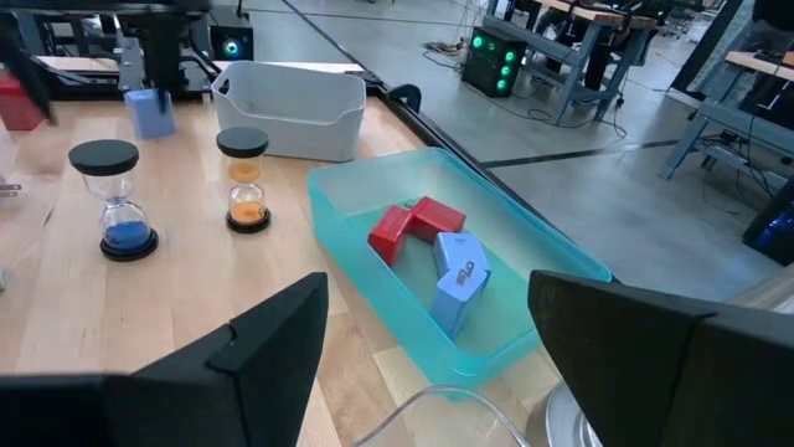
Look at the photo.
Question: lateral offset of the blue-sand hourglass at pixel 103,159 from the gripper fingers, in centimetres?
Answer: Left by 24 cm

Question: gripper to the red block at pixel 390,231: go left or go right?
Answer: Left

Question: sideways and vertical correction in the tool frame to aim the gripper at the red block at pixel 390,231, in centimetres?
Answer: Left by 2 cm, down by 9 cm

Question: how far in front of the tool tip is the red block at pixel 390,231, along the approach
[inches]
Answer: 10 in

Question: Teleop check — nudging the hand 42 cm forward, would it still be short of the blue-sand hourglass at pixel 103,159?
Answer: No

